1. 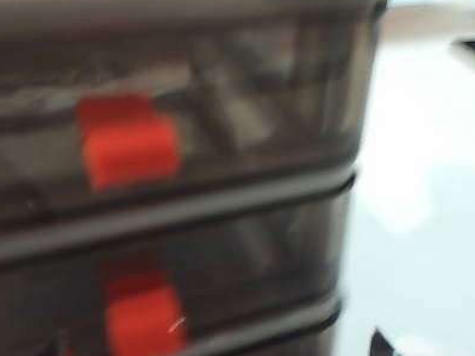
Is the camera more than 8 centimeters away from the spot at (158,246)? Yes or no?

Yes

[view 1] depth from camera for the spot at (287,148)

12.4 centimeters

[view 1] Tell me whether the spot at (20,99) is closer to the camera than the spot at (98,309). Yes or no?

Yes

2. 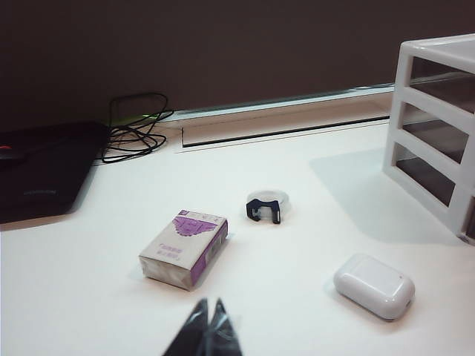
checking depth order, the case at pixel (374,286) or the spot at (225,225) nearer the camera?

The case at pixel (374,286)

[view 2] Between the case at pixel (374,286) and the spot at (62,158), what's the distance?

44.6 centimeters

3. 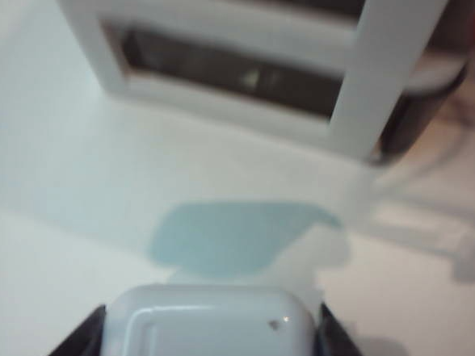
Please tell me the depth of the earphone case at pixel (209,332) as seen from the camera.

8.2 centimeters

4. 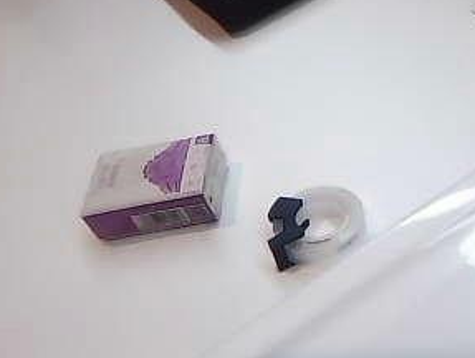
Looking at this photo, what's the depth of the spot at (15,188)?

53.0 centimeters

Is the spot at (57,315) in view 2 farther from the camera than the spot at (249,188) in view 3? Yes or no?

Yes

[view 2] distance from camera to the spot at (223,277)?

30.3 centimeters

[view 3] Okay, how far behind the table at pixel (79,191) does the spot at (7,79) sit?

2.9 centimeters

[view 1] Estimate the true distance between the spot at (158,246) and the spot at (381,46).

45.3 centimeters

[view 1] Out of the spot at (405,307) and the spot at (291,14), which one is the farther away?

The spot at (405,307)

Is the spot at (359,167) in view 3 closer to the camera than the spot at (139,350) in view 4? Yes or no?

Yes

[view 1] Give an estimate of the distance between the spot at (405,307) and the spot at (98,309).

15.0 centimeters

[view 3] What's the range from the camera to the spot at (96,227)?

15.7 centimeters

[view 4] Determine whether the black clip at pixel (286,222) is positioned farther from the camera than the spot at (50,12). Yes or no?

No

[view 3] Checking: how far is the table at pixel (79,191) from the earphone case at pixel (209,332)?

10.8 centimeters

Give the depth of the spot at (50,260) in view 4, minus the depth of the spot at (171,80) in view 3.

28.7 centimeters

